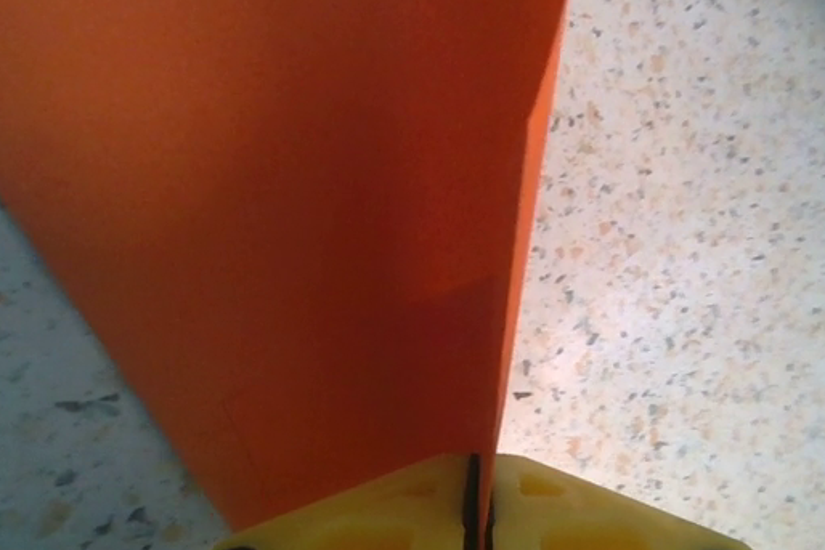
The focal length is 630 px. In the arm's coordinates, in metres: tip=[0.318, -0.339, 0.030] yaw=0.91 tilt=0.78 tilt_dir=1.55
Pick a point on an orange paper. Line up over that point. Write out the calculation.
Orange paper: pixel (254, 95)
Where the gripper would land: (424, 457)
Error right in the image ~ -0.027 m
Error up in the image ~ 0.058 m
Image right, in the arm's axes = (cos(yaw), sin(yaw)) = (cos(0.91), sin(0.91)) = (0.614, 0.790)
Image up, in the arm's axes = (-sin(yaw), cos(yaw)) = (-0.790, 0.614)
Move = error right * image right + error up * image up = -0.027 * (0.614, 0.790) + 0.058 * (-0.790, 0.614) = (-0.062, 0.014) m
Target = tip + move = (0.318, -0.339) + (-0.062, 0.014) = (0.256, -0.325) m
Distance to move = sqrt((-0.062)**2 + 0.014**2) = 0.064 m
Already lined up (within 0.02 m)? 0.064 >= 0.02, so no
